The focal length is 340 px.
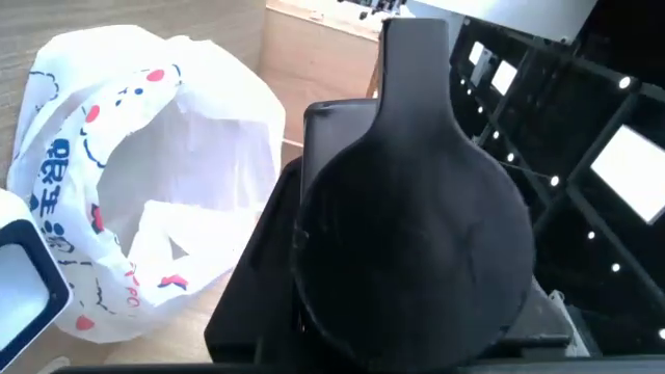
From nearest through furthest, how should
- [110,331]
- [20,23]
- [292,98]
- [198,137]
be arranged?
1. [20,23]
2. [110,331]
3. [198,137]
4. [292,98]

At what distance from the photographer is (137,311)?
0.304 meters

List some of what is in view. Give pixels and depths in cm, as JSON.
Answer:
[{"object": "scanner", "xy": [25, 286], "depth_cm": 23.1}, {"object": "bag", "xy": [156, 156], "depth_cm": 42.9}]

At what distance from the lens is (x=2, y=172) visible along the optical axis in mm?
255

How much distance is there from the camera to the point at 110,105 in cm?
23.6

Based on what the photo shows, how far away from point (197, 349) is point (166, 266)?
0.235m

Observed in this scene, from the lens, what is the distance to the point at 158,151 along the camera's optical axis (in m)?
0.431

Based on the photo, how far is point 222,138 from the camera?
0.451m

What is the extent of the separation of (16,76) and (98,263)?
0.148 metres

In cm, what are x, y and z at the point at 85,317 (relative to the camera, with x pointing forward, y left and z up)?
(32.5, 24.0, -12.9)

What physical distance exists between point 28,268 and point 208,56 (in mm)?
206

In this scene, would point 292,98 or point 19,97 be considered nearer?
point 19,97

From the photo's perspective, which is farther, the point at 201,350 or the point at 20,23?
the point at 201,350

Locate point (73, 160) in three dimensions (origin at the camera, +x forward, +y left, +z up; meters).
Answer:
(0.231, 0.179, 0.017)

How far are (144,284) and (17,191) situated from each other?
0.387 feet

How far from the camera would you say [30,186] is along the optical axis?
24.9 cm

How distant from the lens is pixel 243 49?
24.97 inches

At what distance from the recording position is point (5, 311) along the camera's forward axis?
0.221 m
